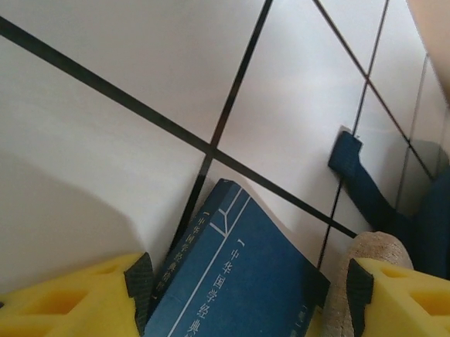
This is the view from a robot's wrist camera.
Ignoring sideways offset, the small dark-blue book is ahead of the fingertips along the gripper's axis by 0.4 in.
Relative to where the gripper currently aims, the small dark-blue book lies 0.2 in to the left and 0.7 in down.
